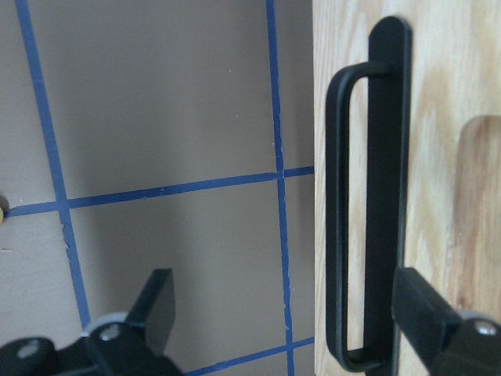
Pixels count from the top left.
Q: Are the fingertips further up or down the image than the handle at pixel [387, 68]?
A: down
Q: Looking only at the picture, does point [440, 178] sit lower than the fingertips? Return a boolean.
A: false
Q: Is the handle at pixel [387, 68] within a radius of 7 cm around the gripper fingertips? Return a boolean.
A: false
